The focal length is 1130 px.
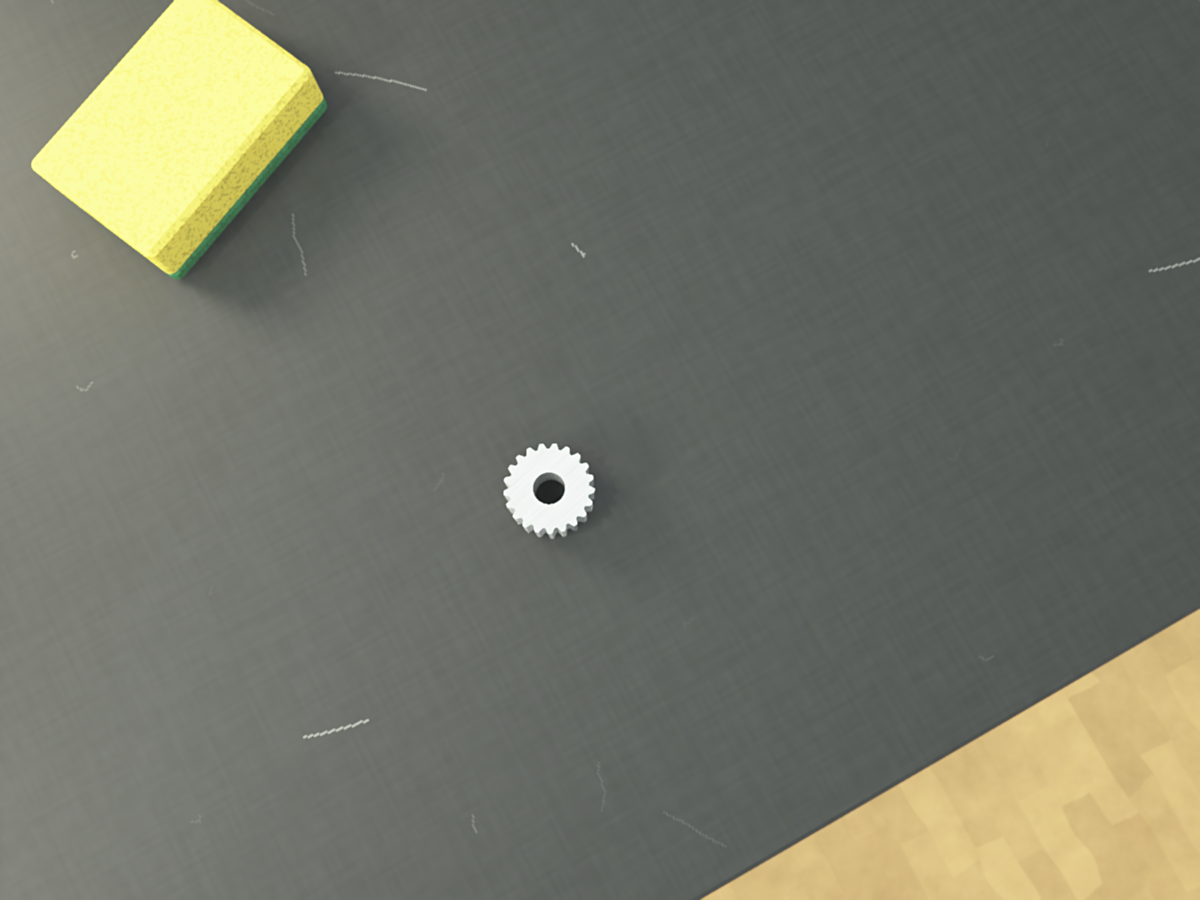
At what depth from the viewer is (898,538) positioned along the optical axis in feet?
1.327

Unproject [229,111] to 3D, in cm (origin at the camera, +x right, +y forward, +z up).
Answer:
(-13.1, 39.9, 11.9)

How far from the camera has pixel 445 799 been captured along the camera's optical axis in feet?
1.278

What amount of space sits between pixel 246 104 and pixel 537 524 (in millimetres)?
180

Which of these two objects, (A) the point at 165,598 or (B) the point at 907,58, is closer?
(A) the point at 165,598

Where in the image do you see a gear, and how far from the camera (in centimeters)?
(542, 472), 38.8 centimeters

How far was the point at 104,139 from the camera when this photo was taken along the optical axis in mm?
397

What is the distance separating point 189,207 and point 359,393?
86mm

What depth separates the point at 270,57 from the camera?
0.402m

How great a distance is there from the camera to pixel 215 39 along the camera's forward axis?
403mm

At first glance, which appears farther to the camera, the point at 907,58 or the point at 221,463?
the point at 907,58

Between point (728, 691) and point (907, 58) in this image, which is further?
point (907, 58)

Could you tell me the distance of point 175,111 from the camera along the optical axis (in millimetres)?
399

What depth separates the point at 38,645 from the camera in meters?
0.397

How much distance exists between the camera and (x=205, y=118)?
399mm

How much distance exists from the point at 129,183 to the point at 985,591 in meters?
0.333

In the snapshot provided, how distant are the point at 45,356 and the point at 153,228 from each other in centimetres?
6.8

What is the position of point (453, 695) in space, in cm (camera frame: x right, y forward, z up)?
(-5.1, 39.5, -8.6)
